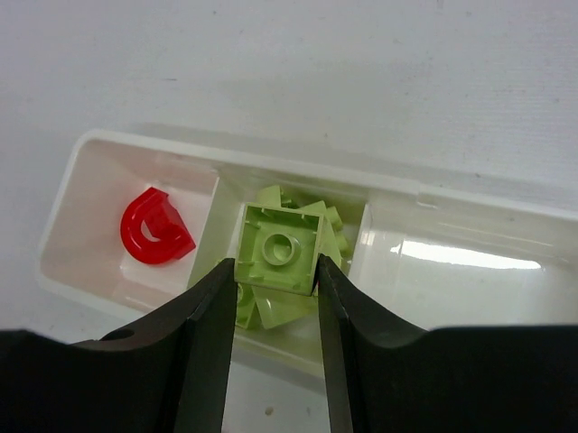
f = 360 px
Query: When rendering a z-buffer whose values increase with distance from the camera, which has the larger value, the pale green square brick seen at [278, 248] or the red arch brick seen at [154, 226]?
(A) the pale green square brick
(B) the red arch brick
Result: B
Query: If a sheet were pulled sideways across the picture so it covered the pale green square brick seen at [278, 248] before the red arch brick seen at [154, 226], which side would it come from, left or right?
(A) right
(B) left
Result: A
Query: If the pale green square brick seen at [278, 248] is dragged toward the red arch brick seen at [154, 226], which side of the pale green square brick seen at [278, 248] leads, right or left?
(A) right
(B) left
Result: B
